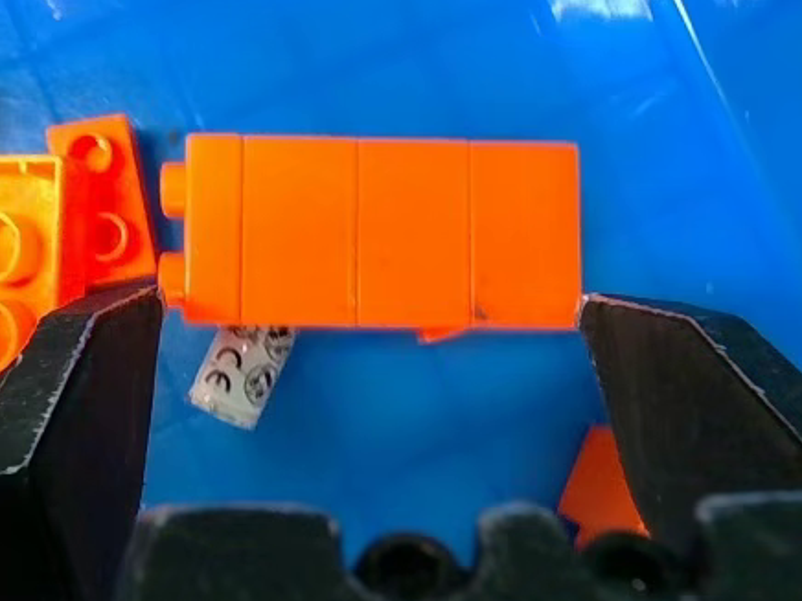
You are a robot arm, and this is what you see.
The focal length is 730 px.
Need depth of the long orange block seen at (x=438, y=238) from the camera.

I'd estimate 0.108 meters.

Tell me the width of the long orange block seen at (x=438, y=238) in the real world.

Something like 0.028 meters.

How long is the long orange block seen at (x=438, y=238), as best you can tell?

About 0.059 meters, I think.

